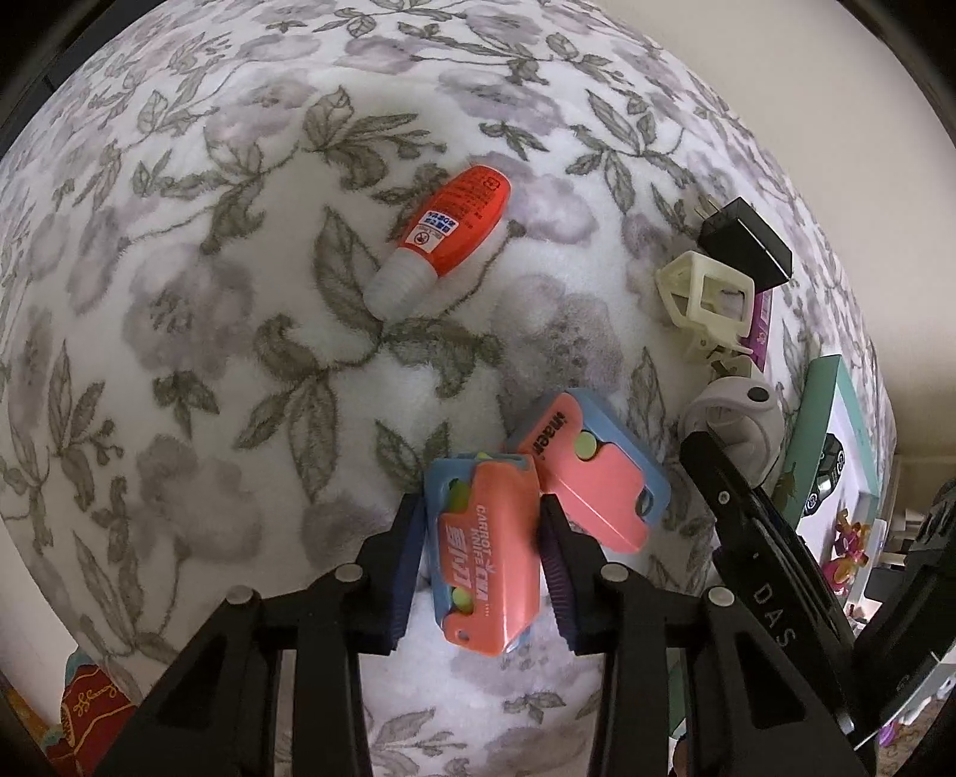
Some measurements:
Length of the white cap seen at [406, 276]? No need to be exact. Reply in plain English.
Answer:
At its longest, the white cap seen at [406, 276] measures roughly 3 cm.
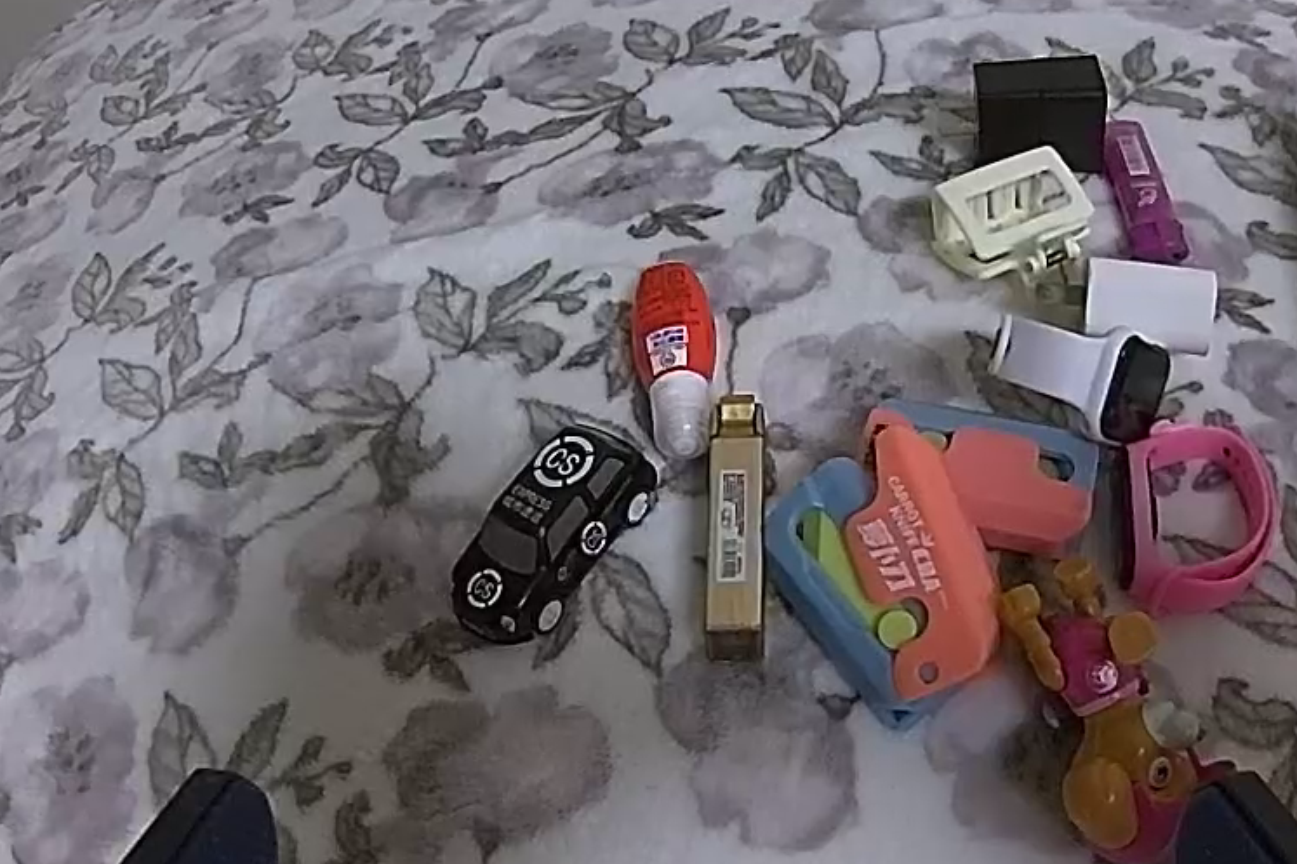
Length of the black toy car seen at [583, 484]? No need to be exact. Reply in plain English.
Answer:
At its longest, the black toy car seen at [583, 484] measures roughly 7 cm.
